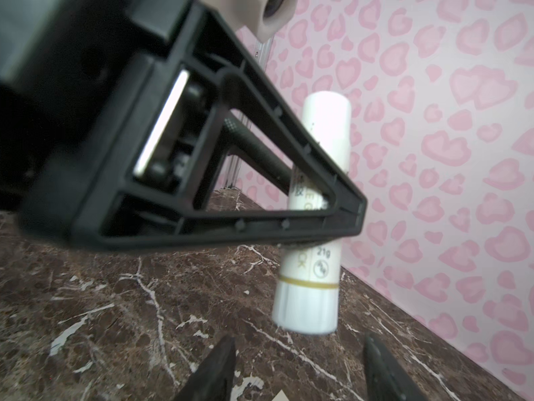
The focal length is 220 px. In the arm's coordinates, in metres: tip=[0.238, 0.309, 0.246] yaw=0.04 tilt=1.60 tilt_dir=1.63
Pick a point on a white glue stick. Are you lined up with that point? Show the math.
White glue stick: pixel (305, 299)
Spot straight below the gripper: (295, 329)
Gap right in the picture ≈ -0.003 m
Gap up in the picture ≈ -0.006 m, ignoring height (the point only appears above the landing spot because of the viewpoint)
Picture right, in the arm's axes = (cos(yaw), sin(yaw)) = (cos(0.04), sin(0.04)) = (0.999, 0.040)
Picture up, in the arm's axes = (-sin(yaw), cos(yaw)) = (-0.040, 0.999)
Move = gap right × picture right + gap up × picture up = -0.003 × (0.999, 0.040) + (-0.006) × (-0.040, 0.999) = (-0.003, -0.006) m
Goal = tip + move = (0.238, 0.309) + (-0.003, -0.006) = (0.235, 0.303) m
Distance to move = √((-0.003)² + (-0.006)²) = 0.007 m
Lined up (within 0.02 m)? 0.007 < 0.02, so yes
